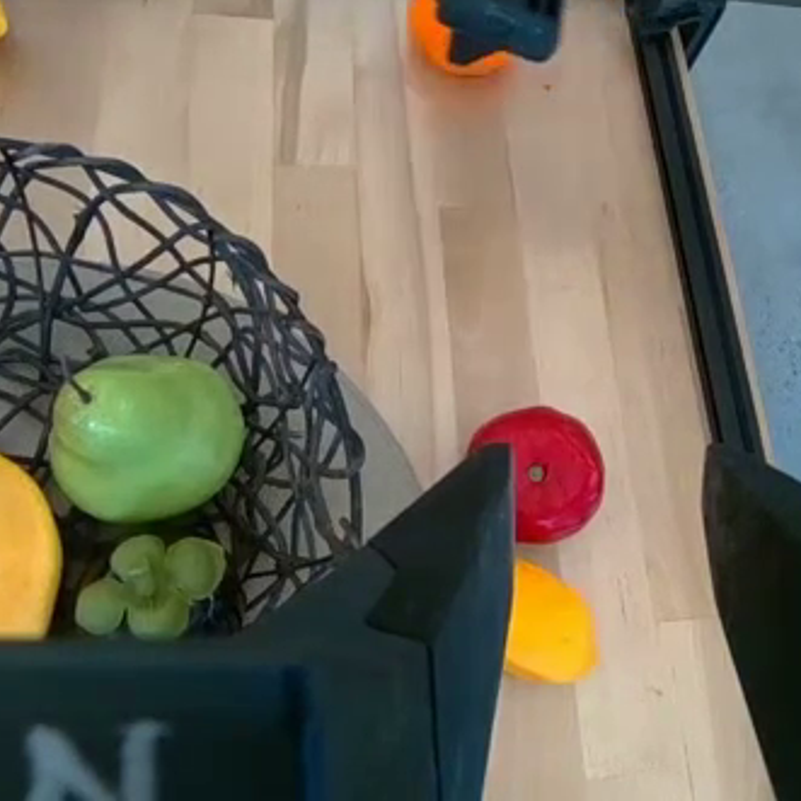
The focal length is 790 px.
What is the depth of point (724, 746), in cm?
39.7
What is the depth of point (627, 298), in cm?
47.8
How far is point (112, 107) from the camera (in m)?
0.446
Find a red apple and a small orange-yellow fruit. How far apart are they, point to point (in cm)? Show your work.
Red apple: pixel (536, 475), depth: about 36.8 cm
Small orange-yellow fruit: pixel (552, 623), depth: about 35.7 cm
Gap across the image: about 6.6 cm
Depth gap = 36.8 - 35.7 = 1.1 cm
Distance = sqrt(gap across the image^2 + depth gap^2) = sqrt(6.6^2 + 1.1^2) = 6.7 cm
